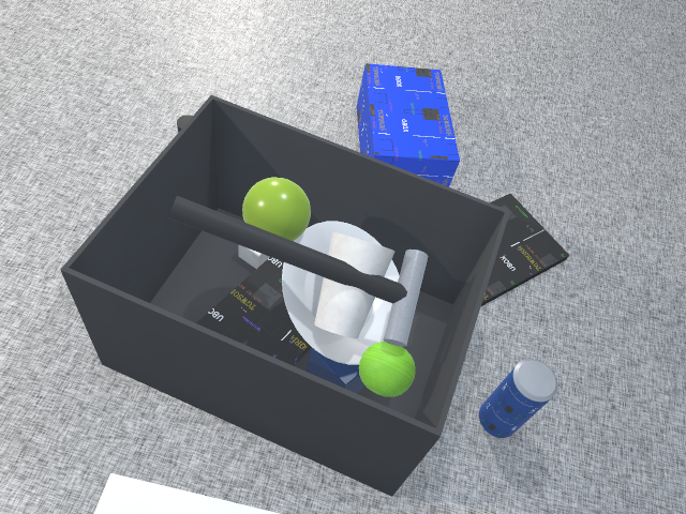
The camera sees the cup seen at (349, 300) at a depth of 0.675m.
The point at (323, 450) sits 0.699m from the camera.
The camera sees the can seen at (518, 397) at a depth of 0.697m.
